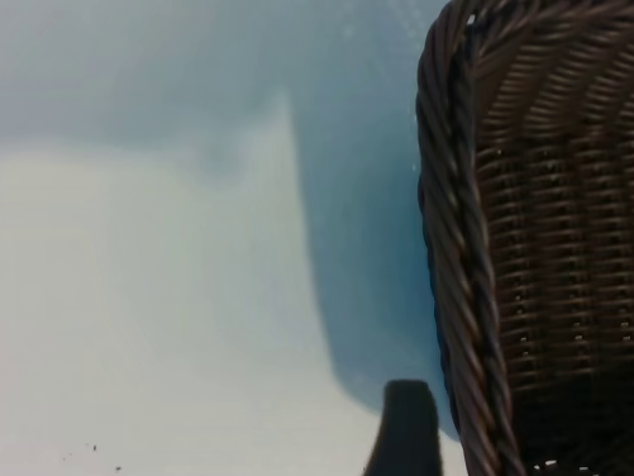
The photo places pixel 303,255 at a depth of 28 centimetres.
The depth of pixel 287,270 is 28 centimetres.
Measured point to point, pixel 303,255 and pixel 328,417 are 7 centimetres apart.
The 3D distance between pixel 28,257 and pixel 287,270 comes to 11 centimetres.
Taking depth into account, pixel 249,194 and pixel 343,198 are 4 centimetres apart.
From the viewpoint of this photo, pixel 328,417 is 29 centimetres away.
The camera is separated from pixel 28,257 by 27 centimetres.
